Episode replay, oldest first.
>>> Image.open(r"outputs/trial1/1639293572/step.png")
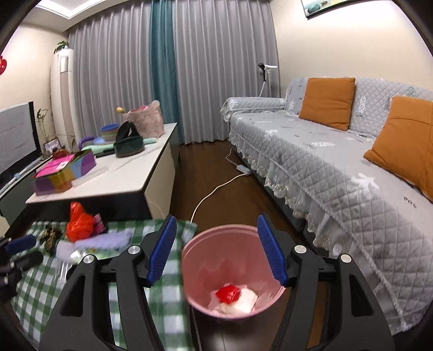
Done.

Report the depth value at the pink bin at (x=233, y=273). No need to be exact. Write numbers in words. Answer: Forty-eight centimetres
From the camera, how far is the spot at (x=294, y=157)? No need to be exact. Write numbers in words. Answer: Sixty centimetres
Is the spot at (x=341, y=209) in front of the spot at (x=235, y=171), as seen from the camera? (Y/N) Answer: Y
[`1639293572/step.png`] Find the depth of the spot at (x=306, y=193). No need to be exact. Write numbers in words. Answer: Fifty-four centimetres
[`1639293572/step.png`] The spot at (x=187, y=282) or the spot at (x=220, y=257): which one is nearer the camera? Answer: The spot at (x=187, y=282)
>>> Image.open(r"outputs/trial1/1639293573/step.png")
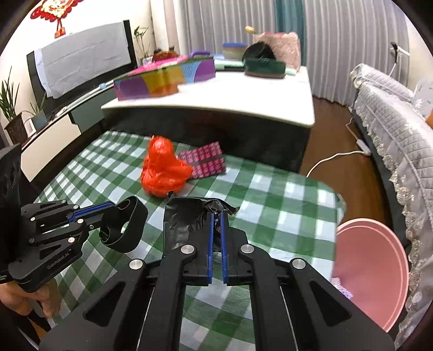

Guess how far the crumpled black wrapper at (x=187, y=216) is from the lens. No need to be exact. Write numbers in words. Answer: Thirteen centimetres
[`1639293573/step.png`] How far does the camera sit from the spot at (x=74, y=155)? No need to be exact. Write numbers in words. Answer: Ninety-eight centimetres
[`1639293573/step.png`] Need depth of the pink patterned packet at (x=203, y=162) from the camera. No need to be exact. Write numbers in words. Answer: Twenty-eight centimetres
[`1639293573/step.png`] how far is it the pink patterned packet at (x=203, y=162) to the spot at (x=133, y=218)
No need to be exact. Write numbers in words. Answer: Sixteen centimetres
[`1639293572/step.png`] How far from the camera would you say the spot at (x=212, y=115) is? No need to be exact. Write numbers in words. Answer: Two hundred ten centimetres
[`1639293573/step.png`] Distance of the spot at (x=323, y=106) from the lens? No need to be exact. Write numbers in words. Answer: One hundred thirty-five centimetres
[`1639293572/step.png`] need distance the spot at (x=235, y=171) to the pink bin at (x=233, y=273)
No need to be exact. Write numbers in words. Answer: Ninety-seven centimetres
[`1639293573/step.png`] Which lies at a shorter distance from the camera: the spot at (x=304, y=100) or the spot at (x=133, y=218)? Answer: The spot at (x=133, y=218)
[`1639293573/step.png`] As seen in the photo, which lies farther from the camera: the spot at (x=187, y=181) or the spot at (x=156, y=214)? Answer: The spot at (x=187, y=181)
